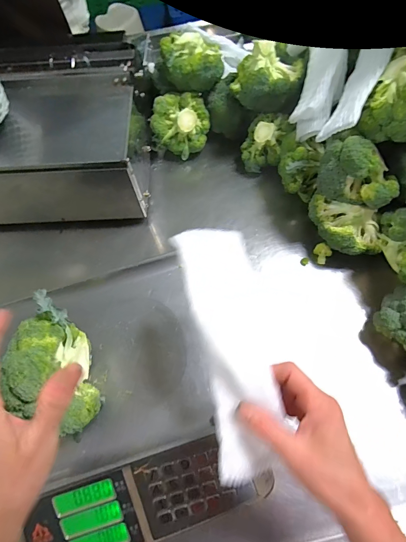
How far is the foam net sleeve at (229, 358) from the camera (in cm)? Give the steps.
Endpoints: (207, 228), (258, 474)
True size ≈ 23.0 cm
Size in pixels = √((258 - 207)² + (474 - 228)²) = 251 px
Focal length ≈ 330 px
Distance from the camera = focal length × true size / size in pixels = 330 × 23.0 / 251 = 30.2 cm
